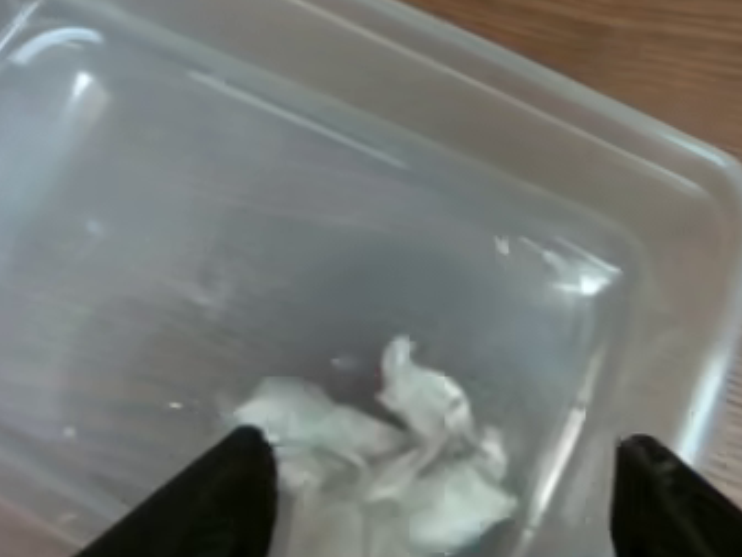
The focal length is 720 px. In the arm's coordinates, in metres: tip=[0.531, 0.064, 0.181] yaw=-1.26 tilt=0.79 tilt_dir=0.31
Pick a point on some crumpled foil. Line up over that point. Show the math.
Crumpled foil: pixel (382, 441)
Spot straight below the gripper: (442, 459)
Gap right in the picture: about -0.023 m
Gap up in the picture: about 0.006 m
Picture right, in the arm's axes = (cos(yaw), sin(yaw)) = (cos(-1.26), sin(-1.26)) = (0.306, -0.952)
Picture up, in the arm's axes = (-sin(yaw), cos(yaw)) = (0.952, 0.306)
Move = gap right * picture right + gap up * picture up = -0.023 * (0.306, -0.952) + 0.006 * (0.952, 0.306) = (-0.001, 0.024) m
New position = tip + move = (0.531, 0.064) + (-0.001, 0.024) = (0.530, 0.088) m
Length of the move = sqrt((-0.001)^2 + 0.024^2) = 0.024 m
Lined up to begin with (within 0.02 m)? 0.024 >= 0.02, so no
